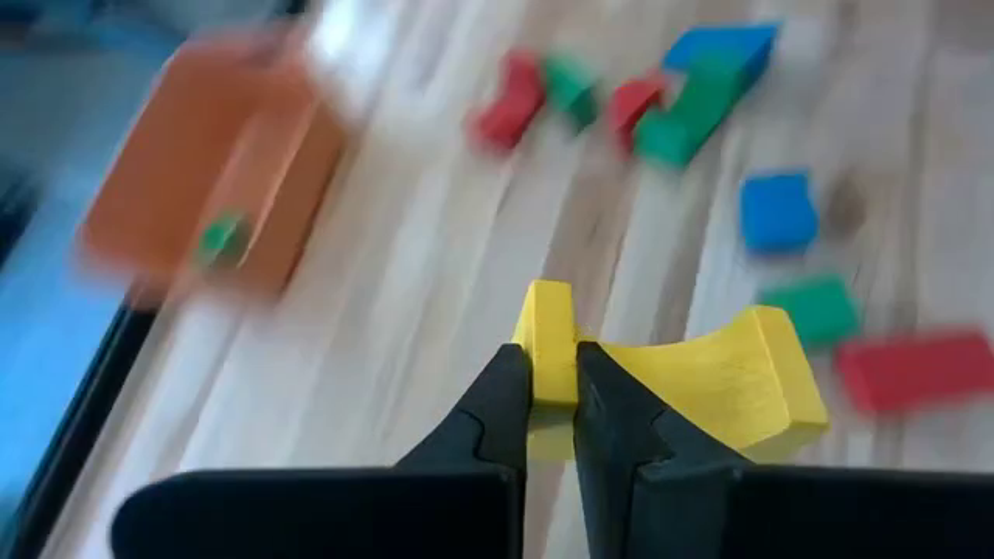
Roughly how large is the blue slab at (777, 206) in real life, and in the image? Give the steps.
True size ≈ 4.1 cm
Edge pixels: (775, 174), (781, 252)
Apparent size = √((781 - 775)² + (252 - 174)²) = 78 px
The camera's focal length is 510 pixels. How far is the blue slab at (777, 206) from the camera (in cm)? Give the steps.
Distance = focal length · true size / apparent size = 510 · 4.1 / 78 = 26.8 cm
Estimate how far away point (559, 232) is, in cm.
31.2
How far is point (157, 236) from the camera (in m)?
0.40
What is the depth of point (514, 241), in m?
0.32
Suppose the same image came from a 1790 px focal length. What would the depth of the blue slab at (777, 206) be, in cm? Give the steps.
Distance = focal length · true size / apparent size = 1790 · 4.1 / 78 = 94.1 cm
